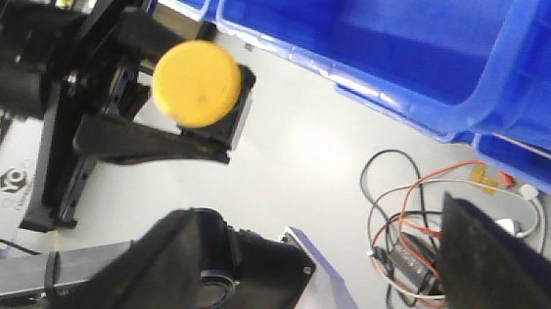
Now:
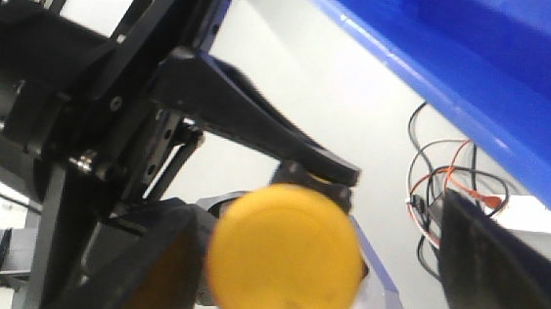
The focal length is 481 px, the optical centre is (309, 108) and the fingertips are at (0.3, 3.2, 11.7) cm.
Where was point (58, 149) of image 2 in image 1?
[55, 67]
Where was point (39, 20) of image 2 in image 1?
[38, 6]
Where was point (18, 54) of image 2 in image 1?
[23, 20]
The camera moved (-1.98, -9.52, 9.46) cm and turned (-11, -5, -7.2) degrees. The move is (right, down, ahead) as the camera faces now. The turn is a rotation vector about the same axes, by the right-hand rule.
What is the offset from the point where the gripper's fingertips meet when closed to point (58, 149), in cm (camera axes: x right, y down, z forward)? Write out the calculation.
Same point in image 1: (55, 67)
Lens distortion: small
Without the rotation = (55, 67) rotated by (11, 5, 7.2) degrees = (110, -54)
Disparity in y = -54 - 149 = -203 px
Pixels from centre = -54 - 108 = -162 px
Depth = (focal length * move down - pixels from centre * move ahead) / disparity = (481 * (-9.52) - (-162) * 9.46) / (-203) = (-4579.12 - (-1532.52)) / (-203) = -3046.6 / (-203) = 15.0 cm
Right of the camera = (x - centre x) * depth / focal length = (58 - 309) * 15.0 / 481 = -7.8 cm
Down from the camera = (y - centre y) * depth / focal length = (149 - 108) * 15.0 / 481 = 1.3 cm
From the fingertips = (right, down, depth) - fingertips = (-7.8, 1.3, 15.0) - (0.3, 3.2, 11.7) = (-8.1, -1.9, 3.3) cm
Between the fingers? no
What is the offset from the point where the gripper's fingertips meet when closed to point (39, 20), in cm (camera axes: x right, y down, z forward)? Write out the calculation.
Same point in image 1: (38, 6)
Lens distortion: small
Without the rotation = (38, 6) rotated by (11, 5, 7.2) degrees = (96, -121)
Disparity in y = -121 - 20 = -141 px
Pixels from centre = -121 - 108 = -229 px
Depth = (focal length * move down - pixels from centre * move ahead) / disparity = (481 * (-9.52) - (-229) * 9.46) / (-141) = (-4579.12 - (-2166.34)) / (-141) = -2412.78 / (-141) = 17.1 cm
Right of the camera = (x - centre x) * depth / focal length = (39 - 309) * 17.1 / 481 = -9.6 cm
Down from the camera = (y - centre y) * depth / focal length = (20 - 108) * 17.1 / 481 = -3.1 cm
From the fingertips = (right, down, depth) - fingertips = (-9.6, -3.1, 17.1) - (0.3, 3.2, 11.7) = (-9.9, -6.3, 5.4) cm
Between the fingers? no
